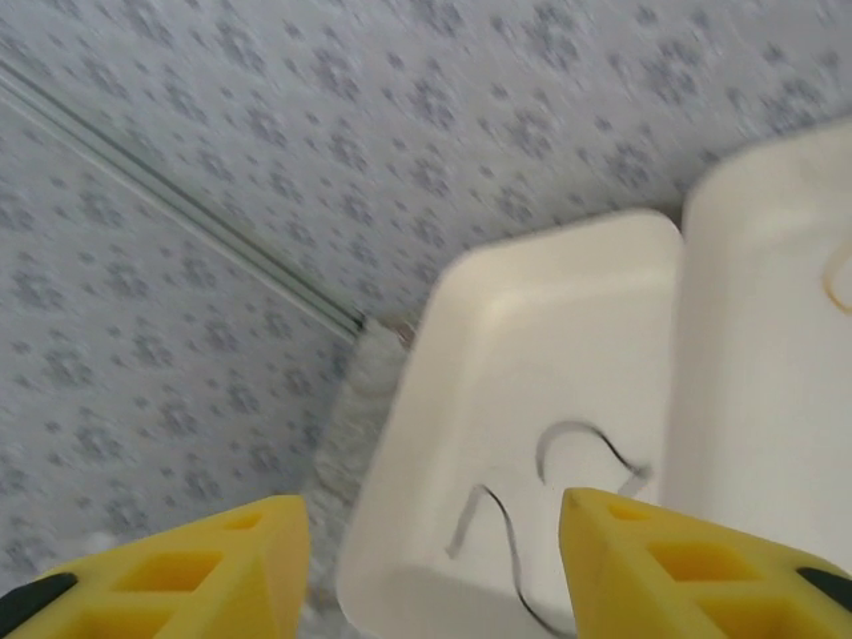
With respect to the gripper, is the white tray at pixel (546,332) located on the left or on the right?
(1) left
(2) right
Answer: (2)
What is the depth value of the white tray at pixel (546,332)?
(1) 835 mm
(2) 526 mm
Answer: (2)
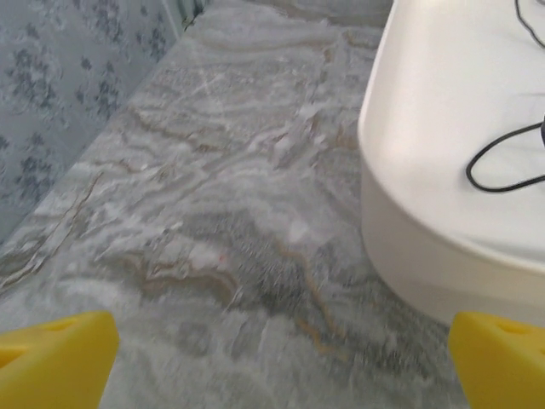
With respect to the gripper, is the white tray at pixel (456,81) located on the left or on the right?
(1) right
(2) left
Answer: (1)
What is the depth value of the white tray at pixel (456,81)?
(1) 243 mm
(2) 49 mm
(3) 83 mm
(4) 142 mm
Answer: (1)
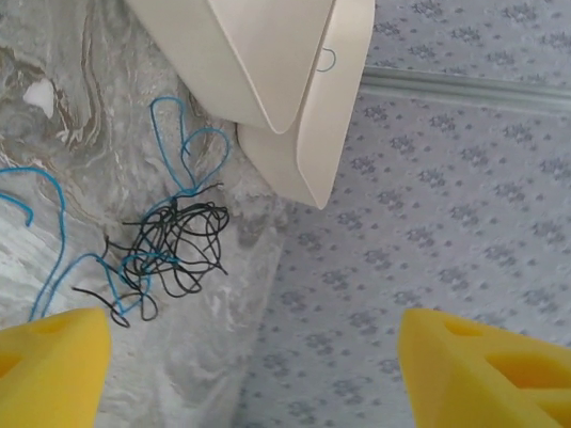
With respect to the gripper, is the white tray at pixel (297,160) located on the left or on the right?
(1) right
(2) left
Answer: (1)
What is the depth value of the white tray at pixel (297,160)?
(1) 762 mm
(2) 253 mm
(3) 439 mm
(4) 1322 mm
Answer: (3)
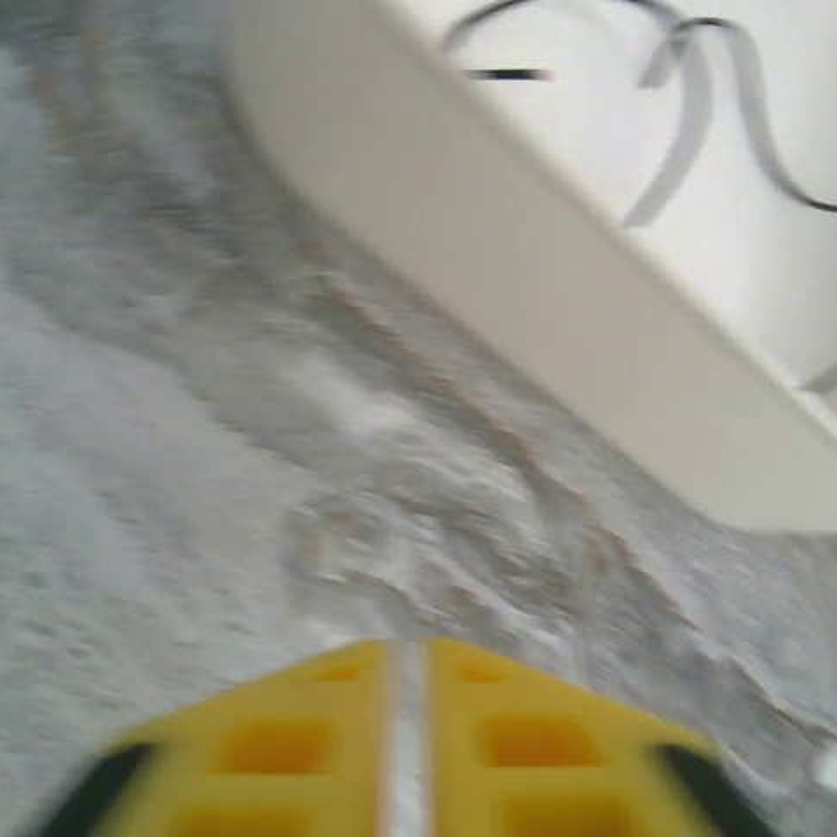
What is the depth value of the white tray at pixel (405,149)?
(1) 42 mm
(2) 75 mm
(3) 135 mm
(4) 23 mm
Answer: (3)
